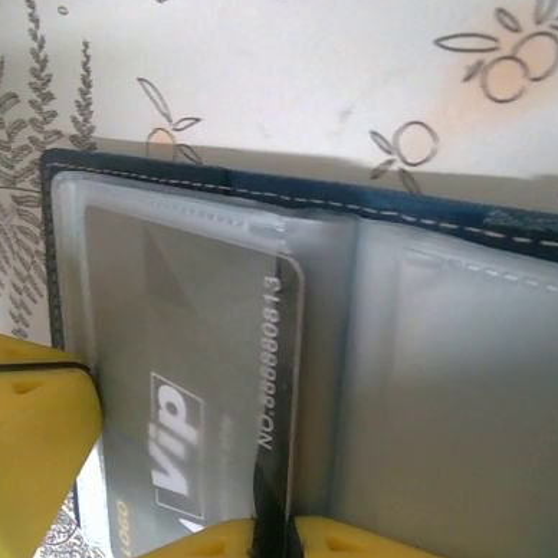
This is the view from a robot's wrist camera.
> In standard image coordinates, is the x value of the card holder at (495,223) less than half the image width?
No.
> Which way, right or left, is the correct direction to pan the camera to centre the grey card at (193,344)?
Left.
